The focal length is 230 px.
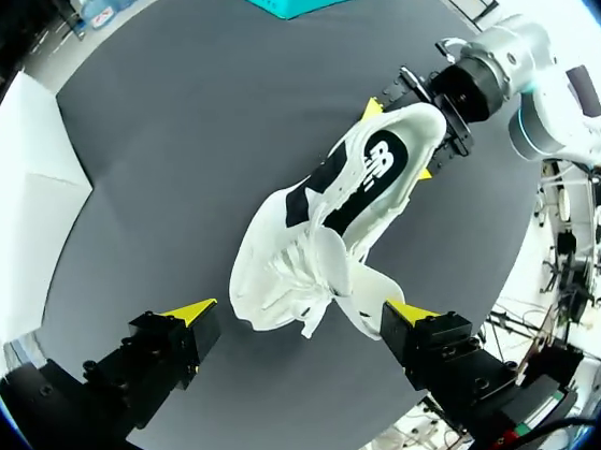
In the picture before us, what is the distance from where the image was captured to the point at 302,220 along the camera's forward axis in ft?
0.656

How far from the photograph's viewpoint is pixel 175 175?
0.245m

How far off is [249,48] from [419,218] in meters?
0.352

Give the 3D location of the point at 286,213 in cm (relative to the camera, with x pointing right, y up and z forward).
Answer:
(-1.3, 1.1, 21.8)

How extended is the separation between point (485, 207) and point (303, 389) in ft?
1.435

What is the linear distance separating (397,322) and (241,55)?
13.99 inches

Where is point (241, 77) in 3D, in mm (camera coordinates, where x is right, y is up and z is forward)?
(-81, 199, 254)

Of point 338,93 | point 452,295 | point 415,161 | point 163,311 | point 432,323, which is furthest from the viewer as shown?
point 452,295

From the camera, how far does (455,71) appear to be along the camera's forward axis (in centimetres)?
14.6

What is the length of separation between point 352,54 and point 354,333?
41.8cm

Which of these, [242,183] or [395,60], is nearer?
[242,183]

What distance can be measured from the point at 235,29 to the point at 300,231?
0.336 meters

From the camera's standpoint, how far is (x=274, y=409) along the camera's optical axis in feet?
0.870

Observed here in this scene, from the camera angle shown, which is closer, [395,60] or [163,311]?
[163,311]

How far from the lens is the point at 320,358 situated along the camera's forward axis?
274 millimetres

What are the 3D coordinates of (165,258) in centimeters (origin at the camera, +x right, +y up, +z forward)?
(-16.7, -4.2, 24.4)

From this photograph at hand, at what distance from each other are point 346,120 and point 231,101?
0.154 m

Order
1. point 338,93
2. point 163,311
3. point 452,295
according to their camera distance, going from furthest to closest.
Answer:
point 452,295, point 338,93, point 163,311

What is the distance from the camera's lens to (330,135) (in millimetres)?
273

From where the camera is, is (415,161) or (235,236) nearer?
(415,161)

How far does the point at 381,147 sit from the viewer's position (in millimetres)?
239

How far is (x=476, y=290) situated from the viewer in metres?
0.318

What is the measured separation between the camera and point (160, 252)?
0.796 ft
